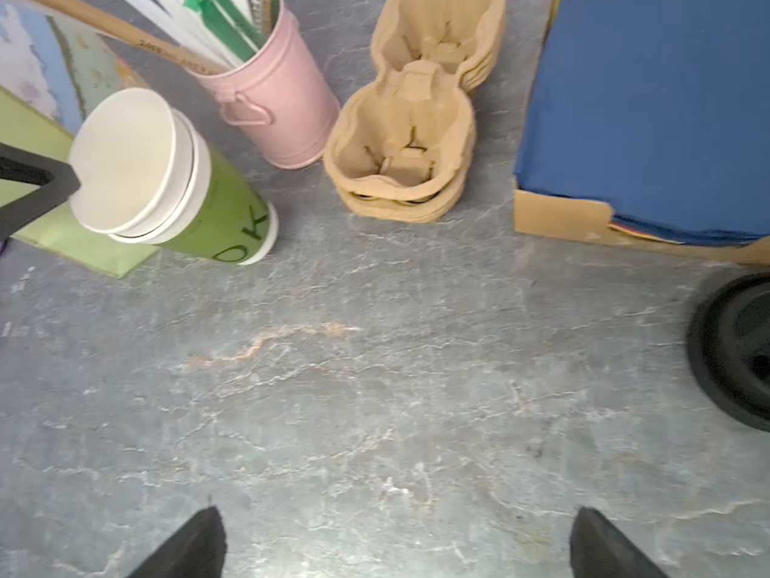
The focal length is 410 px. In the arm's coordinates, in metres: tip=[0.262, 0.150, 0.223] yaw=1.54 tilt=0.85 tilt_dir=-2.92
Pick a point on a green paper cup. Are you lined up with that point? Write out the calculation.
Green paper cup: pixel (220, 224)
Going straight down, the gripper lands at: (473, 484)
Offset right in the image ≈ -0.171 m
Offset up in the image ≈ 0.172 m
Image right, in the arm's axes = (cos(yaw), sin(yaw)) = (cos(1.54), sin(1.54)) = (0.031, 1.000)
Image up, in the arm's axes = (-sin(yaw), cos(yaw)) = (-1.000, 0.031)
Move = offset right × image right + offset up × image up = -0.171 × (0.031, 1.000) + 0.172 × (-1.000, 0.031) = (-0.177, -0.166) m
Target = tip + move = (0.262, 0.150) + (-0.177, -0.166) = (0.085, -0.016) m
Length of the move = √((-0.177)² + (-0.166)²) = 0.243 m
Lined up (within 0.02 m)? 0.243 ≥ 0.02, so no
